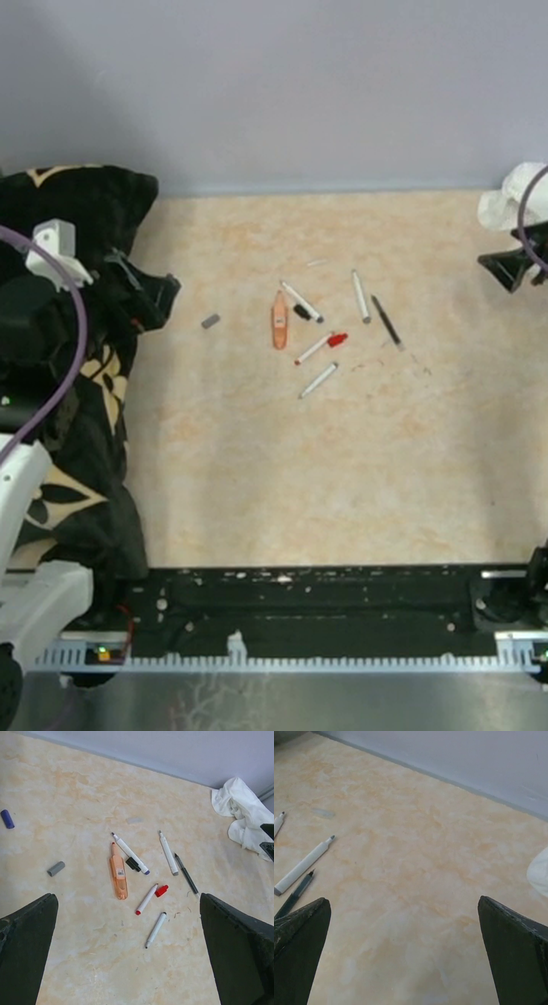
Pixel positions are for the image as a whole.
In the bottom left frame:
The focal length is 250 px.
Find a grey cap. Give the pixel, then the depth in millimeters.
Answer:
[56,868], 407 millimeters

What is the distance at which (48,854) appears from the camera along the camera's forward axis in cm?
41.7

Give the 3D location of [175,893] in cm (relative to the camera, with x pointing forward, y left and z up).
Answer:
(53.8, -8.3, -5.5)

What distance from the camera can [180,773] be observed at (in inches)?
28.65

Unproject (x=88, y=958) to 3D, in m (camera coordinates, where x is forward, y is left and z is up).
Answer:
(0.387, 0.077, -0.143)

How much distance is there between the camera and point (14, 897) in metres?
0.362

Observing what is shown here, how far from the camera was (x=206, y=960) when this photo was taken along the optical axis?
20.22 inches

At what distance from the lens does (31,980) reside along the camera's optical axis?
109 millimetres

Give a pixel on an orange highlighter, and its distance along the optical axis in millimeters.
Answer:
[118,878], 460 millimeters

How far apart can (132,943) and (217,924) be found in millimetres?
338

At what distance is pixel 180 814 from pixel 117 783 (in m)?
0.185

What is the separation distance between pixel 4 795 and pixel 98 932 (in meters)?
0.284

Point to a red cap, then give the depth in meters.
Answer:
[161, 891], 0.506 meters

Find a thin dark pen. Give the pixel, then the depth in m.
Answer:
(186, 874), 0.570 m

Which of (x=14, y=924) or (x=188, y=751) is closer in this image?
(x=14, y=924)

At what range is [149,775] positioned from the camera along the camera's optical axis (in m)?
0.646

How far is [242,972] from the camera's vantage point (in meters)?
0.094

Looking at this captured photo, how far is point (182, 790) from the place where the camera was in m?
0.699

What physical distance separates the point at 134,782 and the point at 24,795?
26.8cm

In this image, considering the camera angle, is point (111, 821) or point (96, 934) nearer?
point (96, 934)

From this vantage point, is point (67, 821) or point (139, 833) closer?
point (67, 821)
